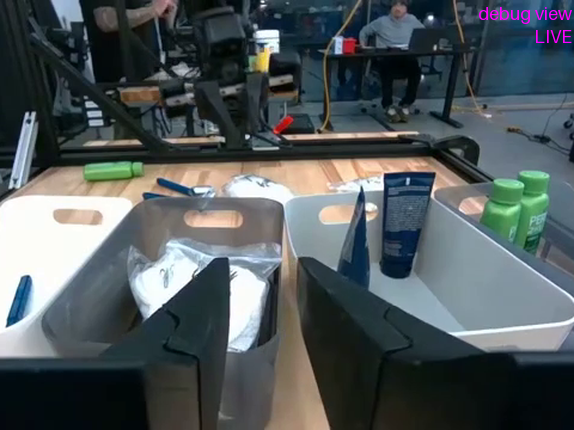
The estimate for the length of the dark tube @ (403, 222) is 101 mm.
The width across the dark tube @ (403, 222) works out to 36 mm.
